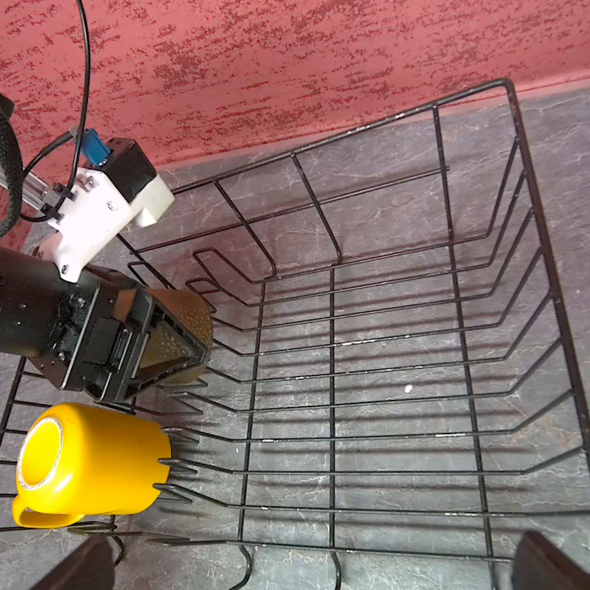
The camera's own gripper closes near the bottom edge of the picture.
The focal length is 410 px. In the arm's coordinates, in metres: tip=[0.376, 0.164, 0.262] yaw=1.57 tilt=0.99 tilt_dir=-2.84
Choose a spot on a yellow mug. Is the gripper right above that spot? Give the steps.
Yellow mug: at (92, 453)
Where the gripper would land: (448, 552)
Error right in the image ≈ -0.240 m
Error up in the image ≈ 0.061 m
Image right, in the arm's axes = (cos(yaw), sin(yaw)) = (cos(1.57), sin(1.57)) = (0.001, 1.000)
Image up, in the arm's axes = (-sin(yaw), cos(yaw)) = (-1.000, 0.001)
Move = error right × image right + error up × image up = -0.240 × (0.001, 1.000) + 0.061 × (-1.000, 0.001) = (-0.061, -0.240) m
Goal = tip + move = (0.376, 0.164) + (-0.061, -0.240) = (0.315, -0.076) m
Length of the move = √((-0.061)² + (-0.240)²) = 0.248 m
Lined up (within 0.02 m)? 0.248 ≥ 0.02, so no
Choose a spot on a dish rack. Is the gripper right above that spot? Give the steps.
Dish rack: at (381, 433)
Where the gripper would land: (448, 552)
Error right in the image ≈ -0.043 m
Error up in the image ≈ 0.083 m
Image right, in the arm's axes = (cos(yaw), sin(yaw)) = (cos(1.57), sin(1.57)) = (0.001, 1.000)
Image up, in the arm's axes = (-sin(yaw), cos(yaw)) = (-1.000, 0.001)
Move = error right × image right + error up × image up = -0.043 × (0.001, 1.000) + 0.083 × (-1.000, 0.001) = (-0.083, -0.043) m
Goal = tip + move = (0.376, 0.164) + (-0.083, -0.043) = (0.293, 0.121) m
Length of the move = √((-0.083)² + (-0.043)²) = 0.093 m
Lined up (within 0.02 m)? 0.093 ≥ 0.02, so no
